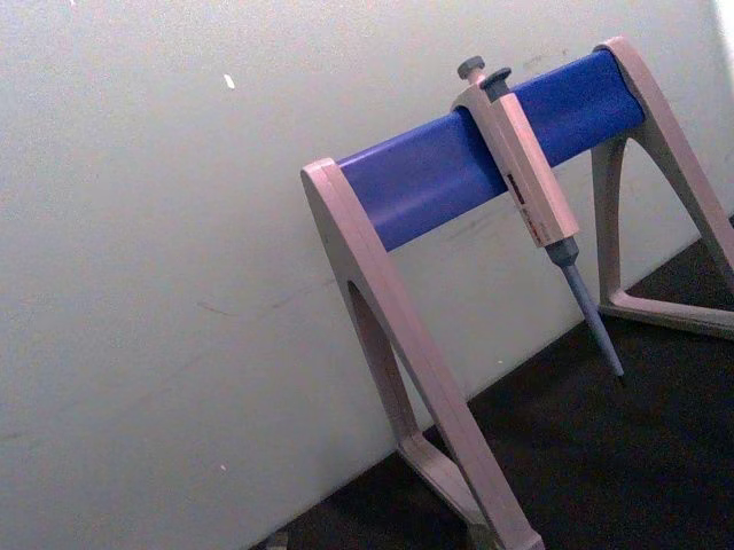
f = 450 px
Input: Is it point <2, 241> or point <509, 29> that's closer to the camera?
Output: point <2, 241>
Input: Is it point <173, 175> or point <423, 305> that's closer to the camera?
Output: point <173, 175>
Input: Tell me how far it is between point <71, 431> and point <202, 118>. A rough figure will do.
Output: roughly 27 centimetres
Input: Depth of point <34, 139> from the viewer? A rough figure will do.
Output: roughly 33 centimetres
